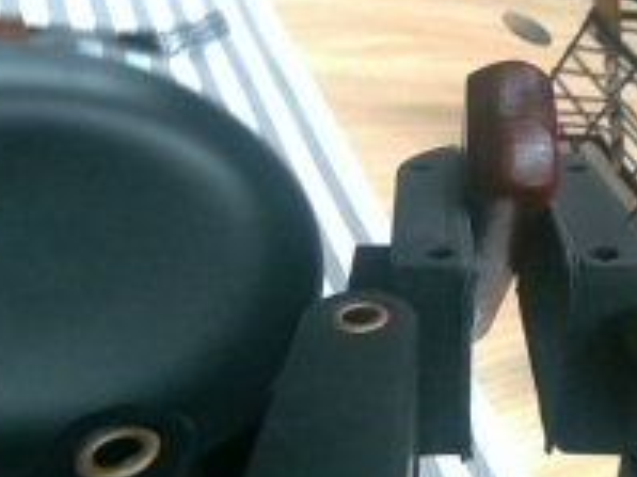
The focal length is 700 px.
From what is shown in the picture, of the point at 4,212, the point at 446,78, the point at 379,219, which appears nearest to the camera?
the point at 4,212

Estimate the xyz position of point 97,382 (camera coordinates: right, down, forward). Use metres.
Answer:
(-0.075, 0.049, 0.258)

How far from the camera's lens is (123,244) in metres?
0.30

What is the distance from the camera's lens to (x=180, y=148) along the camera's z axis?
335mm

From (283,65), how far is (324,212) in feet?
0.40

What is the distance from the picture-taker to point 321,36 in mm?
471

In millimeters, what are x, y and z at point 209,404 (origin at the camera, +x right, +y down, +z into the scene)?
(-36, 57, 252)

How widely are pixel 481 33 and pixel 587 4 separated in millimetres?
209

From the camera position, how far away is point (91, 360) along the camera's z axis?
263mm

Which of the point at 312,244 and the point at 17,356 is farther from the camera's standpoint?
the point at 312,244

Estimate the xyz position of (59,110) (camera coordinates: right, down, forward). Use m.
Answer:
(-0.115, -0.058, 0.328)

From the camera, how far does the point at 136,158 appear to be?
0.33 m

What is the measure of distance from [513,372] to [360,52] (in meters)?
0.25

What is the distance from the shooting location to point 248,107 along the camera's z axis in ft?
1.30

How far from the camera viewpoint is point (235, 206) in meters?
0.32

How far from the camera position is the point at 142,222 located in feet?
1.01

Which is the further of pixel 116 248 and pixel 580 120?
pixel 580 120

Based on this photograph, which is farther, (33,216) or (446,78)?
(446,78)

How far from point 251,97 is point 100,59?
0.09 metres

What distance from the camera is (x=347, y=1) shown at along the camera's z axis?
1.691 ft

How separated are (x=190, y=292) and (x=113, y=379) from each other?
0.05 metres

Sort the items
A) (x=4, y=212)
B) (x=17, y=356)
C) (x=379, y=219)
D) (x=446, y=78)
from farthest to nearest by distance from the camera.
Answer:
(x=446, y=78) → (x=379, y=219) → (x=4, y=212) → (x=17, y=356)

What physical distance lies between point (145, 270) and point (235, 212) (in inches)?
1.86
